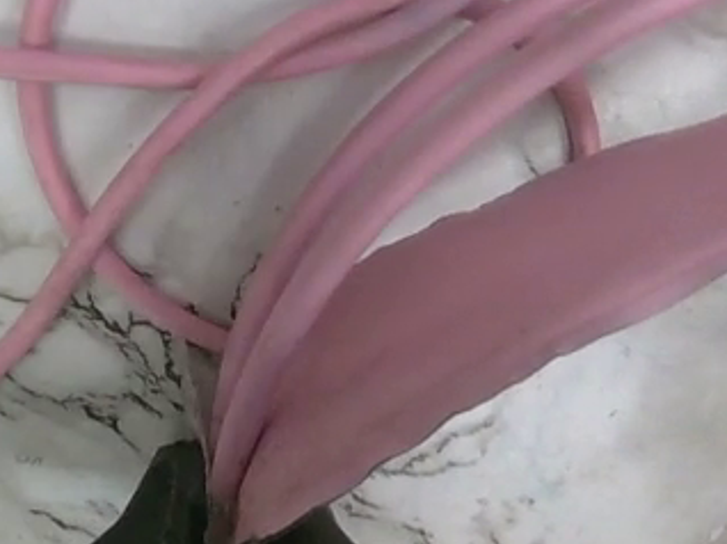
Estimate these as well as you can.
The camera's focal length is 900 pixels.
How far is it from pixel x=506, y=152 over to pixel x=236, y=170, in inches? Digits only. 1.6
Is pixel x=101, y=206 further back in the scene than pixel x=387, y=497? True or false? false
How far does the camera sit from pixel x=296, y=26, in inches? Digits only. 4.9
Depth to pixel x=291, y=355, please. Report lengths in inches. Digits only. 4.4
